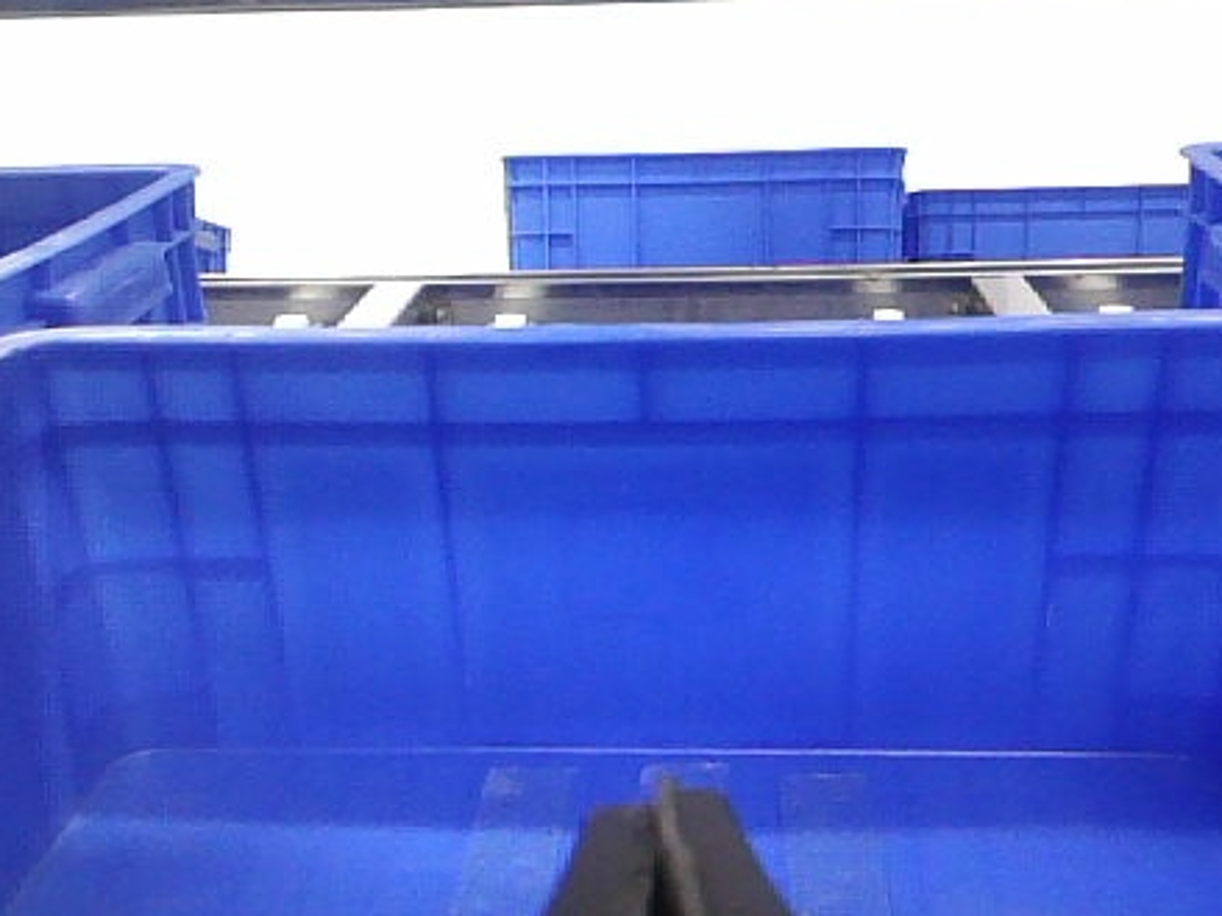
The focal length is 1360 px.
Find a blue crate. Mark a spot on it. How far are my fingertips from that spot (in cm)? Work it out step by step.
Where the fingertips would meet: at (658, 900), depth ≈ 11.7 cm
Blue crate: at (716, 210), depth ≈ 134.4 cm
Forward = object depth - fingertip depth = 134.4 - 11.7 = 122.7 cm
Right of the fingertips ≈ 6.4 cm
Down from the fingertips ≈ -34.8 cm
Total distance = √(forward² + right² + down²) = √(122.7² + 6.4² + (-34.8)²) = 127.7 cm
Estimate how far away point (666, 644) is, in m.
0.467
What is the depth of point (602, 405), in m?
0.432
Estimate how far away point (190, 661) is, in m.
0.479
